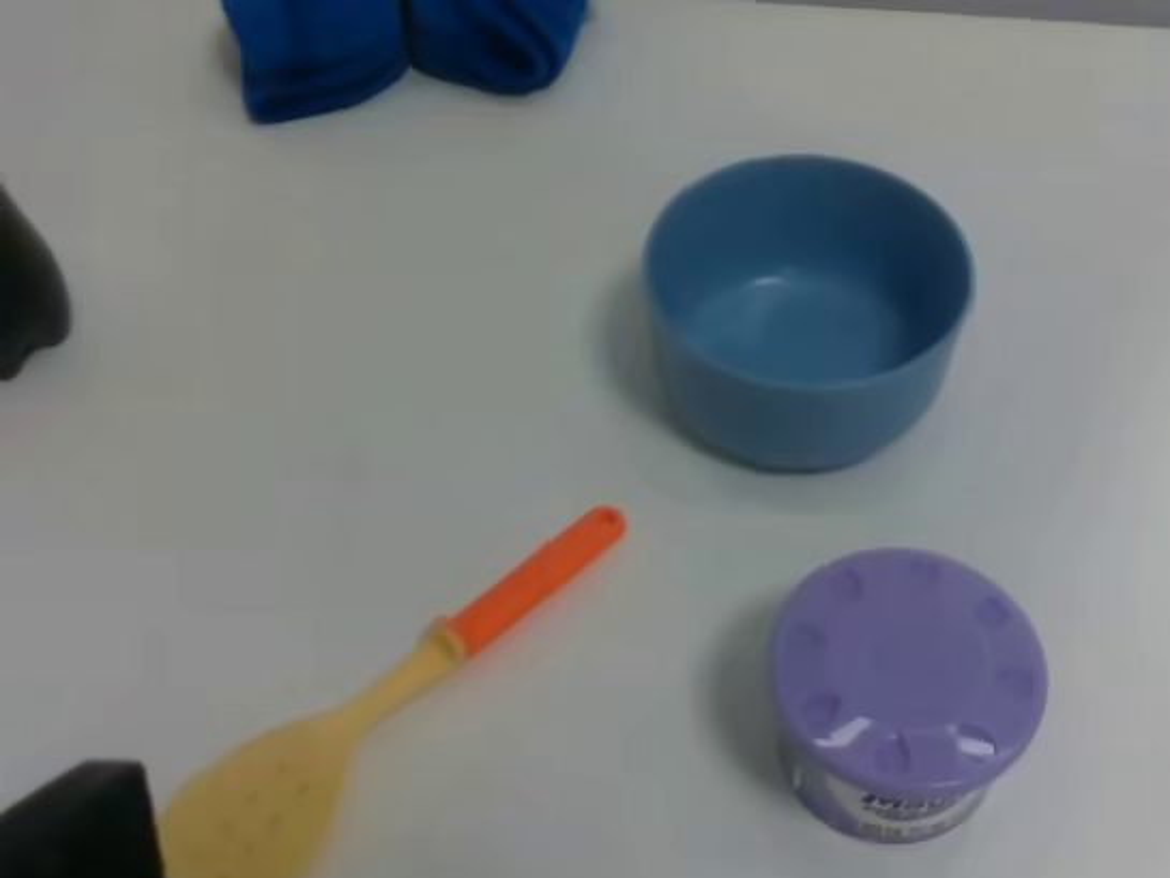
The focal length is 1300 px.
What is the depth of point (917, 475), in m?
0.467
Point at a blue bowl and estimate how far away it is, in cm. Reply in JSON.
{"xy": [808, 303], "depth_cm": 50.1}
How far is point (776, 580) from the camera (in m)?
0.439
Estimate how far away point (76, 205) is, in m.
0.539
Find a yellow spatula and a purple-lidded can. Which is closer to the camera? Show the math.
Yellow spatula: pixel (387, 696), depth ≈ 40.3 cm
Purple-lidded can: pixel (904, 692), depth ≈ 35.1 cm
Compare the depths: 35.1 < 40.3
Closer to the camera: purple-lidded can
